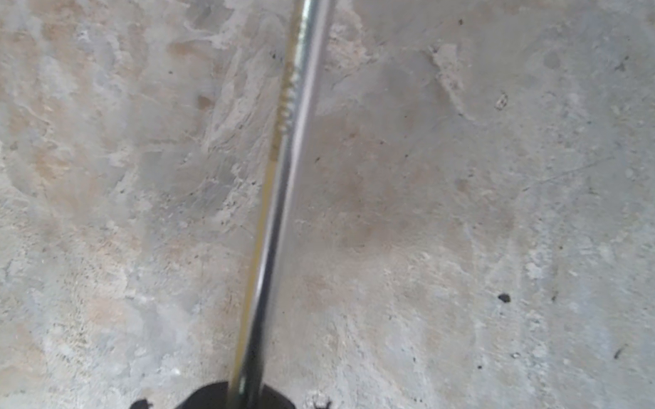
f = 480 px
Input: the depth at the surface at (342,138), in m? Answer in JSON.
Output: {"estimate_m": 0.155}
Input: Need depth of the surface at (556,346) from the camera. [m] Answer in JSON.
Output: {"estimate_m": 0.173}
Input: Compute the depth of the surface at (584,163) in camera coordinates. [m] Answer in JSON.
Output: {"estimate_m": 0.164}
